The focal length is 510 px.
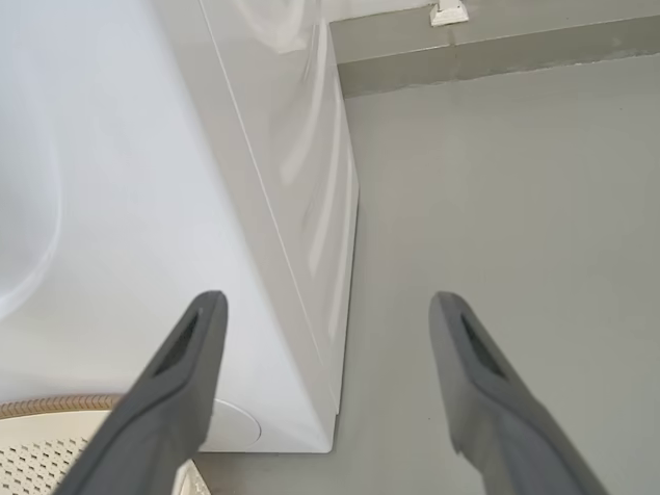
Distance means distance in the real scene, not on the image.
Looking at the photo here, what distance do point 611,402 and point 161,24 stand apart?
1.519 feet

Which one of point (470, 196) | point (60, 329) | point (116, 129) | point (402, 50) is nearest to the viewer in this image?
point (116, 129)

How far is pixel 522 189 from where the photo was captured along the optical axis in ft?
2.305

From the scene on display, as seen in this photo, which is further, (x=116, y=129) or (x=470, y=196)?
(x=470, y=196)

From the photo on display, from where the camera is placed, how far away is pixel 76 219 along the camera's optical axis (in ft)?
0.917

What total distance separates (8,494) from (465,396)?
541 mm

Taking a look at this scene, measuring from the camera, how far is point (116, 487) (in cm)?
6.1

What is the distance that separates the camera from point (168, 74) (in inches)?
8.61

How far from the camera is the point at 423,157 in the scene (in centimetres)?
80.9

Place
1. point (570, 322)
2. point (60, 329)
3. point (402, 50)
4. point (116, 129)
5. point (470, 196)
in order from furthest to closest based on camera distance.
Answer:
1. point (402, 50)
2. point (470, 196)
3. point (570, 322)
4. point (60, 329)
5. point (116, 129)

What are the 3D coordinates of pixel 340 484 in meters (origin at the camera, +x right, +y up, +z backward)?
(0.008, -0.211, -0.446)

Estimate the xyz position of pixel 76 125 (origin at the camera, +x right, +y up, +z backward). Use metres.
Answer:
(-0.122, 0.058, -0.239)

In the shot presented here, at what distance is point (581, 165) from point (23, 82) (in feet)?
2.243

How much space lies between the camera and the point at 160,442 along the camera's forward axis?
0.070 metres

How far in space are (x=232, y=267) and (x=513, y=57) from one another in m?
0.833

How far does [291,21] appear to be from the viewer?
42.6cm

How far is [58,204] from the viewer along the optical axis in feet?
0.897

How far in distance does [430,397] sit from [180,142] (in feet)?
1.180

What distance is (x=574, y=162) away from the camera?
2.362ft

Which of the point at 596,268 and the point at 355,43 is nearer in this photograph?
the point at 596,268

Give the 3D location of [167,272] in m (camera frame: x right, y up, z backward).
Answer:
(-0.098, -0.015, -0.302)

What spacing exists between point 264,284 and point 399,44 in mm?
819

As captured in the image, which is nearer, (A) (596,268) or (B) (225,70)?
(B) (225,70)
